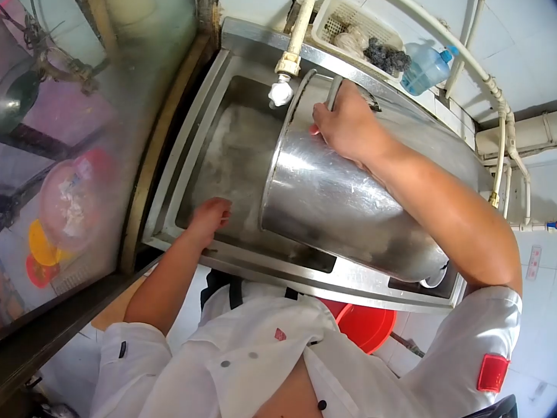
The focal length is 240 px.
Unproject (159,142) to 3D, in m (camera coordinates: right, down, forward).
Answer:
(-0.313, -0.176, 0.545)

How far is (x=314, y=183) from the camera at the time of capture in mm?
377

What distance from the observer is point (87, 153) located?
74.4 cm

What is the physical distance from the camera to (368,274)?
0.76 meters

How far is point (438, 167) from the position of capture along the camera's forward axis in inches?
8.10

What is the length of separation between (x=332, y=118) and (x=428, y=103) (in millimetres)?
752

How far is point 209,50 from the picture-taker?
2.168ft

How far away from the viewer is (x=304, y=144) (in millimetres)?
363

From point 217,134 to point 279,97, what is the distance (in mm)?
489

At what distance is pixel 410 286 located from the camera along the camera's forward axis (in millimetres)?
849

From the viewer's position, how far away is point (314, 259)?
894mm

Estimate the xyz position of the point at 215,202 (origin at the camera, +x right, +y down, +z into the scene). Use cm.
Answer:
(-14.5, -1.4, 52.7)

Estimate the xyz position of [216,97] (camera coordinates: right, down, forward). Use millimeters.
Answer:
(-181, -336, 634)

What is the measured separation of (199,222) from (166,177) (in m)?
0.20

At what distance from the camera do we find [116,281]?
0.44m

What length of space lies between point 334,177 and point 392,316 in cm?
133.2

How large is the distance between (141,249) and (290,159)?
1.562 feet
